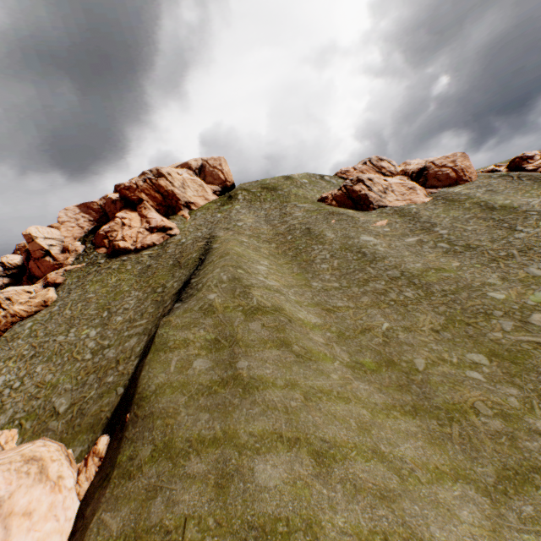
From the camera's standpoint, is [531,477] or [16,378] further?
[16,378]

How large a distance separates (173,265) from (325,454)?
3368 cm

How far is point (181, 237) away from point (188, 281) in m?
20.2

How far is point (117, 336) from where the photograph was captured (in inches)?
1159

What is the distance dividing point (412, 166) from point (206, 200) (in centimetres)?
4124

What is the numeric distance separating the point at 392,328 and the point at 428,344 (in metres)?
2.54

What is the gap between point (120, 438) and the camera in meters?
14.3

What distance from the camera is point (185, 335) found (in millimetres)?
19172

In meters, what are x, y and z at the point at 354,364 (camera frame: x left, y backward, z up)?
(-5.43, -17.45, -6.08)

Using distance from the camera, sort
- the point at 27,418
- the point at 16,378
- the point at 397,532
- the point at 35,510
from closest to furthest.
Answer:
the point at 397,532 → the point at 35,510 → the point at 27,418 → the point at 16,378

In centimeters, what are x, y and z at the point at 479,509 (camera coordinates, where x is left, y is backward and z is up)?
(-798, -1031, -910)

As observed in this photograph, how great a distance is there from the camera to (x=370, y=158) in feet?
234

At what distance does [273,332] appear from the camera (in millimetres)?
18891

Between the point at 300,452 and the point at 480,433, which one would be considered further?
the point at 480,433

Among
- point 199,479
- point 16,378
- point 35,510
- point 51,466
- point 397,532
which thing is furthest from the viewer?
point 16,378

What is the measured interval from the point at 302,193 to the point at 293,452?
174 ft

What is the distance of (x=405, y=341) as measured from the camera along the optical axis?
748 inches

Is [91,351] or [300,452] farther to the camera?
[91,351]

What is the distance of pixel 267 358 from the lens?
16.8 m

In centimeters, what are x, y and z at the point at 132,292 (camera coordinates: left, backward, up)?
(1881, -3681, -305)

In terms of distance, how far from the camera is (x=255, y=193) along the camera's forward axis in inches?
2309

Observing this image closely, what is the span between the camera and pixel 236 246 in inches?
1304

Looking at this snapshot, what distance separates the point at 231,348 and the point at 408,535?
1187 centimetres
